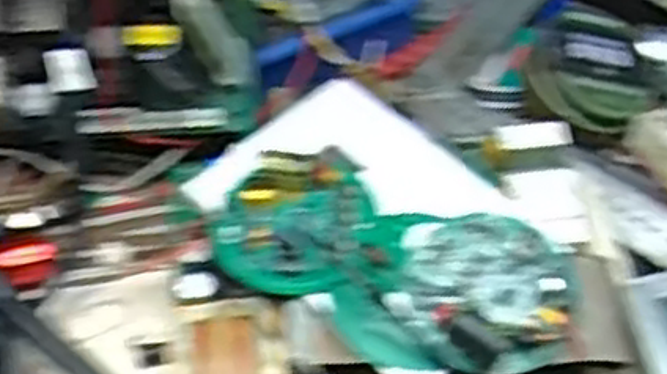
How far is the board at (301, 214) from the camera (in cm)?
47.1
